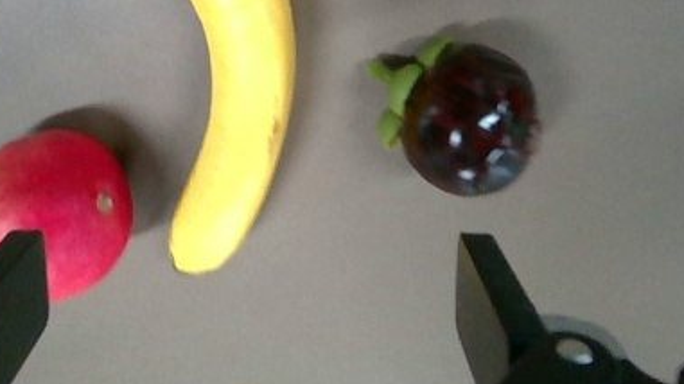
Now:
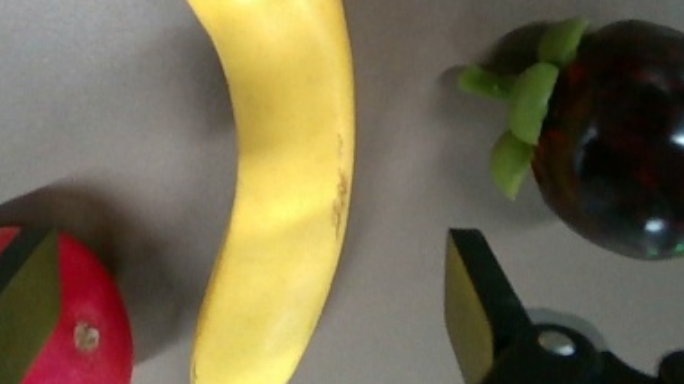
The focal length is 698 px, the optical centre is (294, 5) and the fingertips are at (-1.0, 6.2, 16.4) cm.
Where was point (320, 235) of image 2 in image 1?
[259, 159]
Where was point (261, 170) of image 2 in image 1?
[225, 112]
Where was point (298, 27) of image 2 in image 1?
[257, 24]
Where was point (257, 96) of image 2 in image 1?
[227, 63]
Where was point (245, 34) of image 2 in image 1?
[222, 24]
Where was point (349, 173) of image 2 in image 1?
[282, 119]
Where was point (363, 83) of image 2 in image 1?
[305, 62]
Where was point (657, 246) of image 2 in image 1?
[471, 187]
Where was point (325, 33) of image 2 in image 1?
[274, 29]
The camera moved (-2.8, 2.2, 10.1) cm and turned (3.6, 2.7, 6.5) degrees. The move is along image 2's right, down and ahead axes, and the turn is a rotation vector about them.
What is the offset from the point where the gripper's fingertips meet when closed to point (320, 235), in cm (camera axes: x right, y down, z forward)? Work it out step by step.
In image 1: (259, 159)
Lens distortion: small
With the camera's turn undone = (259, 159) rotated by (-3.6, -2.7, -6.5) degrees = (246, 211)
Parallax in x = 246 - 320 = -74 px
Pixels from centre = 246 - 294 = -48 px
Depth = (focal length * move right - pixels from centre * move ahead) / parallax = (698 * (-2.8) - (-48) * 10.1) / (-74) = (-1954.4 - (-484.8)) / (-74) = -1469.6 / (-74) = 19.9 cm
Right of the camera = (x - centre x) * depth / focal length = (320 - 294) * 19.9 / 698 = 0.7 cm
Down from the camera = (y - centre y) * depth / focal length = (235 - 5) * 19.9 / 698 = 6.6 cm
From the fingertips = (right, down, depth) - fingertips = (0.7, 6.6, 19.9) - (-1.0, 6.2, 16.4) = (1.7, 0.4, 3.5) cm
Between the fingers? no
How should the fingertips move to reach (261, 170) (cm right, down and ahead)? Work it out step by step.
In image 1: (225, 112)
Lens distortion: small
With the camera's turn undone = (225, 112) rotated by (-3.6, -2.7, -6.5) degrees = (206, 167)
Parallax in x = 206 - 261 = -55 px
Pixels from centre = 206 - 294 = -88 px
Depth = (focal length * move right - pixels from centre * move ahead) / parallax = (698 * (-2.8) - (-88) * 10.1) / (-55) = (-1954.4 - (-888.8)) / (-55) = -1065.6 / (-55) = 19.4 cm
Right of the camera = (x - centre x) * depth / focal length = (261 - 294) * 19.4 / 698 = -0.9 cm
Down from the camera = (y - centre y) * depth / focal length = (170 - 5) * 19.4 / 698 = 4.6 cm
From the fingertips = (right, down, depth) - fingertips = (-0.9, 4.6, 19.4) - (-1.0, 6.2, 16.4) = (0.1, -1.6, 3.0) cm
Between the fingers? no
